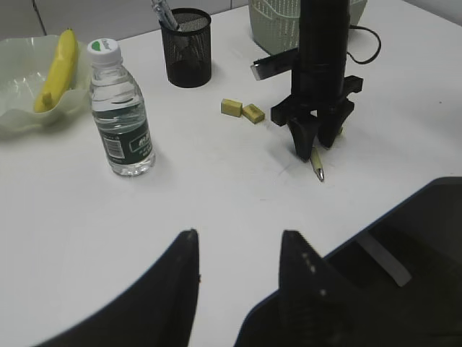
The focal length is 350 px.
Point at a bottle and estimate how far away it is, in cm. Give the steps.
Location: (121, 118)
Endpoints: (104, 38), (132, 177)
Apparent size = sqrt((132 - 104)**2 + (177 - 38)**2) = 142 px
Actual size ~ 17.2 cm
Distance = focal length * actual size / apparent size = 350 * 17.2 / 142 = 42.4 cm
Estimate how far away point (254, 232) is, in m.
0.407
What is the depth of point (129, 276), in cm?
36.8
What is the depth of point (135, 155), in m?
0.432
